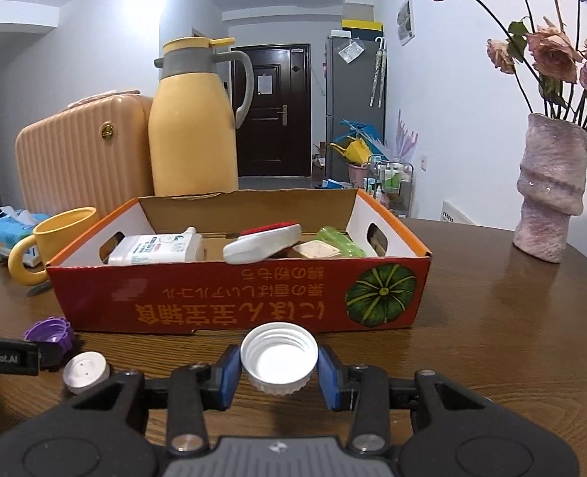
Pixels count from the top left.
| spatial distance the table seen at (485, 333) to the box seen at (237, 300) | 231mm |
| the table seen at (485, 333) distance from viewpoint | 243mm |
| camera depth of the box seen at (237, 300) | 229mm |
